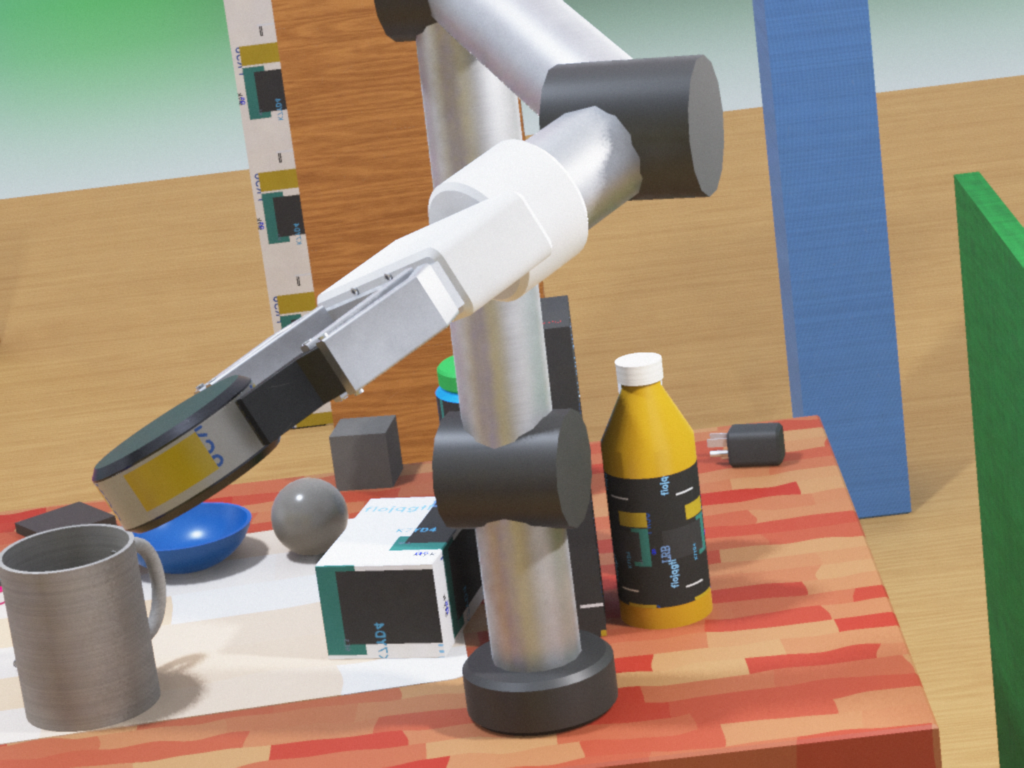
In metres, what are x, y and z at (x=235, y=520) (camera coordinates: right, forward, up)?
(-0.206, 2.065, -0.102)

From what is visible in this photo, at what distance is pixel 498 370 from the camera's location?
162.7cm

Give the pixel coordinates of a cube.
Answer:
[366, 453]

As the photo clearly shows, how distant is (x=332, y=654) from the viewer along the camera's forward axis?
1828mm

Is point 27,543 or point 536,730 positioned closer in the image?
point 536,730

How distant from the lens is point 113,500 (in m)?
1.233

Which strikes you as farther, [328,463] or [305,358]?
[328,463]

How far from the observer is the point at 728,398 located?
4.382m

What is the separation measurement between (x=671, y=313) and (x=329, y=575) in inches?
123.02

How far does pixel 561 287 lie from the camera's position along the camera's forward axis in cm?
516.4

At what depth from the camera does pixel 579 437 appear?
1.670 metres

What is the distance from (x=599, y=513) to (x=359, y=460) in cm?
21.8

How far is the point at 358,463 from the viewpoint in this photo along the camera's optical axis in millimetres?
2158

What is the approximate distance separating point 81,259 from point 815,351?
8.330ft

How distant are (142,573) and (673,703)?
50.8cm

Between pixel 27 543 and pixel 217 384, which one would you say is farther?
pixel 27 543

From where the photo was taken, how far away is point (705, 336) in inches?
186.36

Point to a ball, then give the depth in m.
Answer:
(309, 516), 1.998 m

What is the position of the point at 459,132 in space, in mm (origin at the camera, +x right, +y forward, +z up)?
(-30, 1592, 145)
